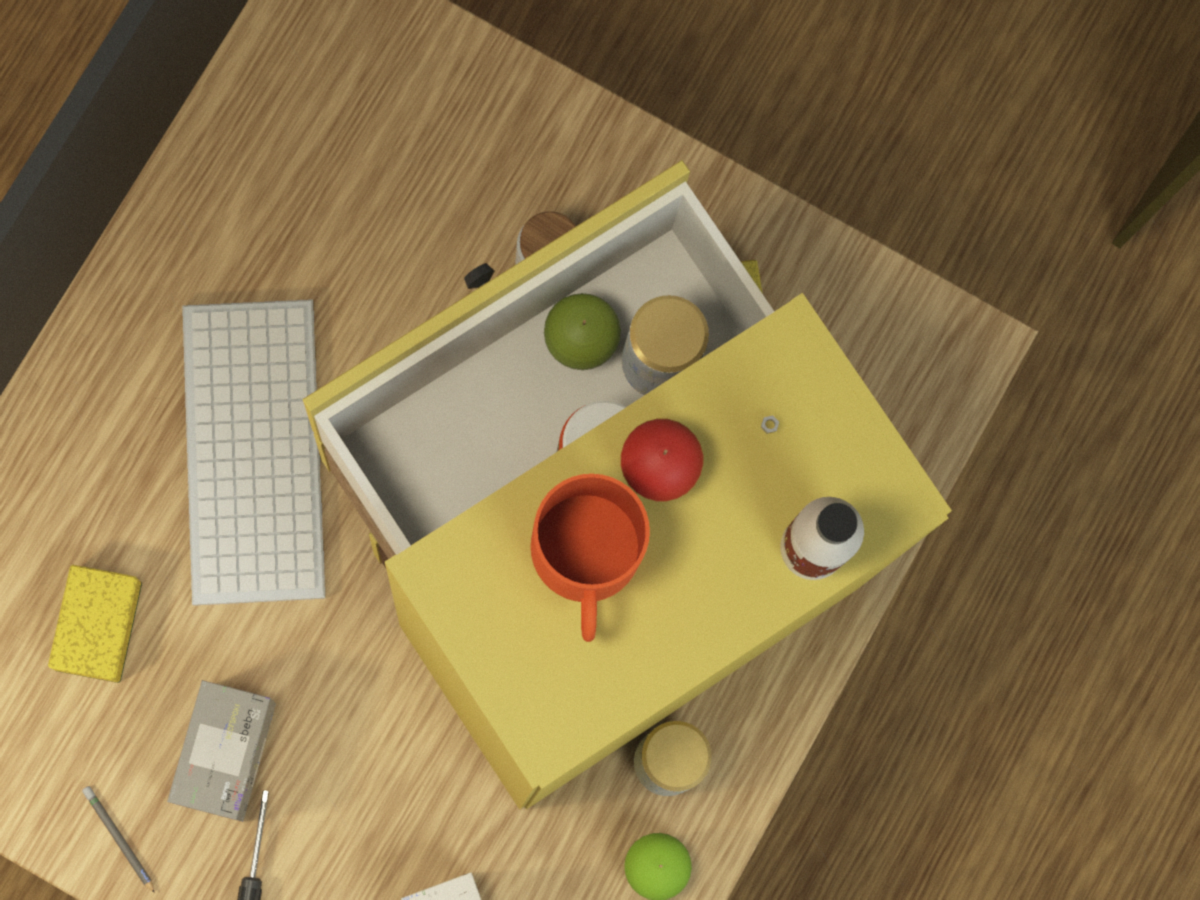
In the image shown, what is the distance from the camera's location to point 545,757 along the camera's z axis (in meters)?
2.041

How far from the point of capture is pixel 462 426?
2244mm

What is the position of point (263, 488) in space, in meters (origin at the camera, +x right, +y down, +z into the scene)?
(-0.333, 0.038, 2.548)

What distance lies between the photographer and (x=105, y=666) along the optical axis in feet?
8.157

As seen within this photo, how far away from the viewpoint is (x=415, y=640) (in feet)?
7.907

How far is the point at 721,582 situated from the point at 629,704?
0.123 meters

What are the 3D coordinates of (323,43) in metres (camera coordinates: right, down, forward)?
(-0.284, -0.417, 2.647)

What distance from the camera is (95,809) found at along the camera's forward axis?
8.186 feet

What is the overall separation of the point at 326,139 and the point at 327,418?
589 millimetres

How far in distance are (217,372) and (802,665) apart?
0.651m

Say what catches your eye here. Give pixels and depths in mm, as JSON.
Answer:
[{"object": "can", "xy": [663, 341], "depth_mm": 2141}, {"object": "mug", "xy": [589, 541], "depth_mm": 2069}]

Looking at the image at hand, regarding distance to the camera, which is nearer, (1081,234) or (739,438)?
(739,438)

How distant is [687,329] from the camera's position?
2144 millimetres

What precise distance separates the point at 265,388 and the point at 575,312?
1.573 ft

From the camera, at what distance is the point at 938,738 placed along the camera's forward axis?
11.188ft

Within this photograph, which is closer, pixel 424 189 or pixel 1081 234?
pixel 424 189

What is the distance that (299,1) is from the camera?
265.3cm
